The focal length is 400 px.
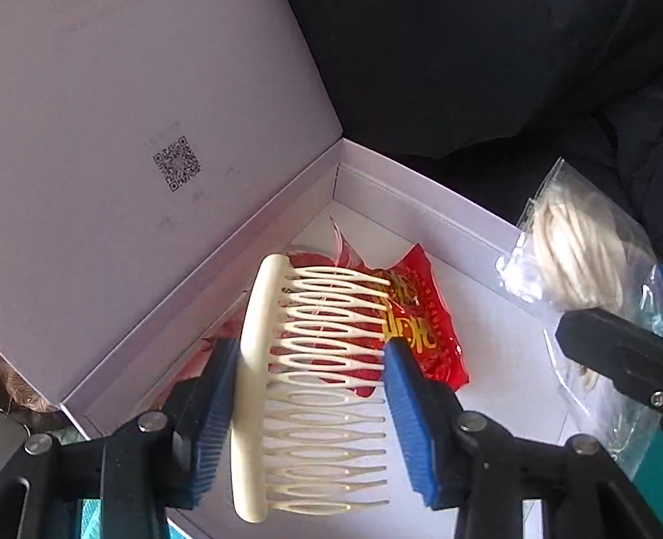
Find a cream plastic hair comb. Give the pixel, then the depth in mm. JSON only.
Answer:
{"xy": [296, 390], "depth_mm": 118}

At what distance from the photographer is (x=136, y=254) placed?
0.15 metres

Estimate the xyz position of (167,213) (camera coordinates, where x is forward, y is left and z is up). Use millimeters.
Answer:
(154, 68, 23)

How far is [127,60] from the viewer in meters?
0.13

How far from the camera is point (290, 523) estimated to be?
0.556ft

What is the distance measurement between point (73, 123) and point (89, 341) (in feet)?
0.28

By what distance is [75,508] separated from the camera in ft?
0.19

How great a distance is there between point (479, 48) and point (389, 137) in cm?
7.2

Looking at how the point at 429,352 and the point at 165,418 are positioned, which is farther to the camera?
the point at 429,352

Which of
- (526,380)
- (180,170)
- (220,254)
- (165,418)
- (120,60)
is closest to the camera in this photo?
(165,418)

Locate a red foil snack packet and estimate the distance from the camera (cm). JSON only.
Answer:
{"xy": [417, 318], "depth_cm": 20.3}

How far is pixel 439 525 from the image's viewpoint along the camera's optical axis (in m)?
0.17

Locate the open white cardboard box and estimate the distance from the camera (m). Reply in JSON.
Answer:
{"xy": [500, 383], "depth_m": 0.223}

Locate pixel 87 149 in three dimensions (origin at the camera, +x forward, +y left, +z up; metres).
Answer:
(0.124, 0.092, 0.044)

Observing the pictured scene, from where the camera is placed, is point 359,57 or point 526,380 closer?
point 359,57

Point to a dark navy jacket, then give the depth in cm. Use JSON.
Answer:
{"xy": [481, 15], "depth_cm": 14.5}

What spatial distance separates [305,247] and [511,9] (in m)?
0.18

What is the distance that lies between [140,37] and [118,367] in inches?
5.44

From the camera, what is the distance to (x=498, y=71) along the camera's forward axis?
6.25 inches

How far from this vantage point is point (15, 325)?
11.1cm

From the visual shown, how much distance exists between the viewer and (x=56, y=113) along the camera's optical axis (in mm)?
111
